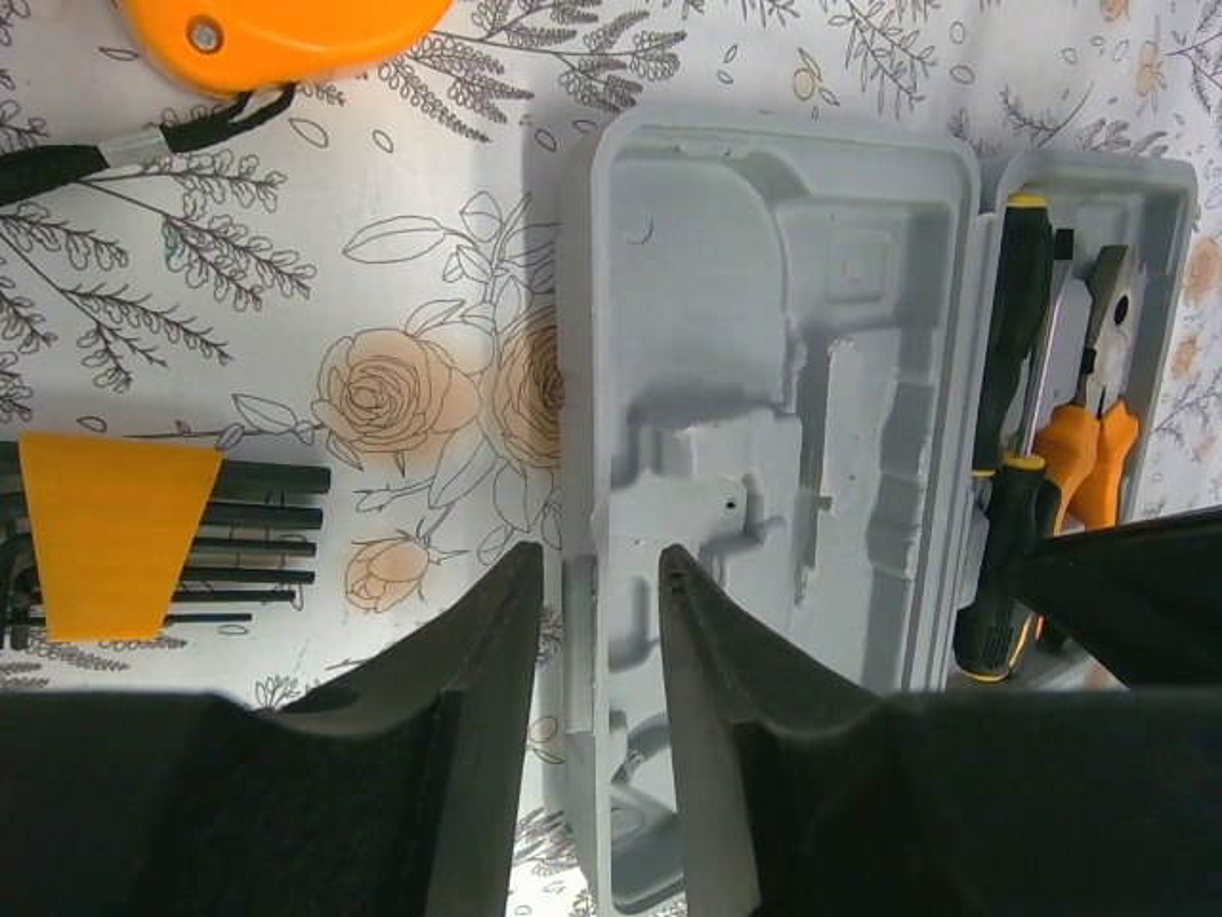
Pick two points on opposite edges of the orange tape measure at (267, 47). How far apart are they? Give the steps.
True span ≈ 3.8 cm
Opposite edges: (146, 47), (409, 47)
Span in pixels = 409 − 146 = 263 px
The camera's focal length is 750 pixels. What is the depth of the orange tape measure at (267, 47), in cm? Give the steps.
Depth = focal length × true span / span in pixels = 750 × 3.8 / 263 = 10.8 cm
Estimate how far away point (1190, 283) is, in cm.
32.2
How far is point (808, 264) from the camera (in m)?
0.195
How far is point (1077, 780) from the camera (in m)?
0.032
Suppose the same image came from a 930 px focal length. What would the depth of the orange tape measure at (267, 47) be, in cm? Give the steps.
Depth = focal length × true span / span in pixels = 930 × 3.8 / 263 = 13.4 cm
